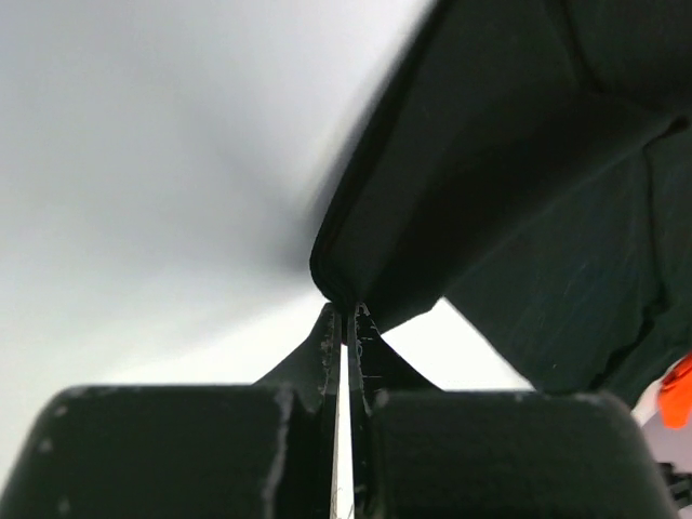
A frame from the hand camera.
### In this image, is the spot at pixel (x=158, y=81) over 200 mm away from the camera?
No.

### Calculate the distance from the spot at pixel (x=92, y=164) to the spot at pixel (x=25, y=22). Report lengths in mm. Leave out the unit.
31

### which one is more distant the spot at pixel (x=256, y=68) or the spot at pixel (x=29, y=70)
spot at pixel (x=256, y=68)

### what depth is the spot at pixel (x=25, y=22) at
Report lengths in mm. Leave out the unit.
87

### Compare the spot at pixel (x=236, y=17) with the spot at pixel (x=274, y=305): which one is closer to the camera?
spot at pixel (x=236, y=17)

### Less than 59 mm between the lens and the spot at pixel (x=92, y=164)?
No.

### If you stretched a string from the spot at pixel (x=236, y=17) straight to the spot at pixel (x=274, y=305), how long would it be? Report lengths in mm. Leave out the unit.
96

